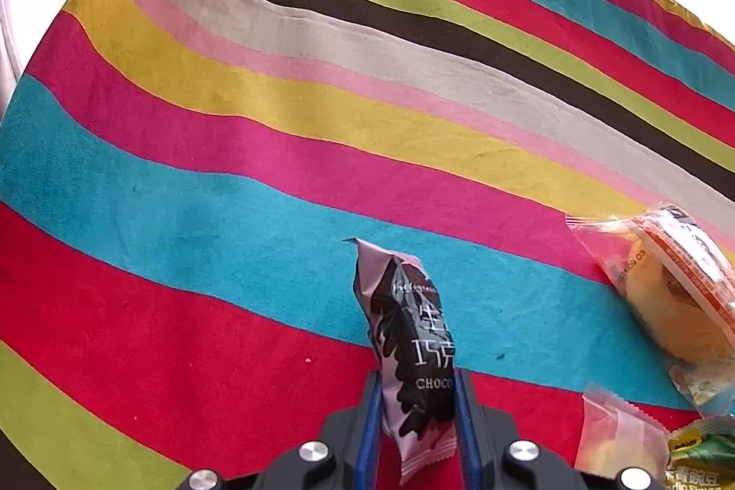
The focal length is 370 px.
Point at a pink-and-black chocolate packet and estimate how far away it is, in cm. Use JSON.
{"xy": [408, 341], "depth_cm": 11.2}
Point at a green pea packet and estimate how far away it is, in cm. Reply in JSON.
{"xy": [704, 472], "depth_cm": 9.7}
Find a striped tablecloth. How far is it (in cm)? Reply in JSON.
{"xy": [243, 233], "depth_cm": 16.0}
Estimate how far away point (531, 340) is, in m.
0.16
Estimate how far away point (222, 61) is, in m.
0.19
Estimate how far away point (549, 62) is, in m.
0.28
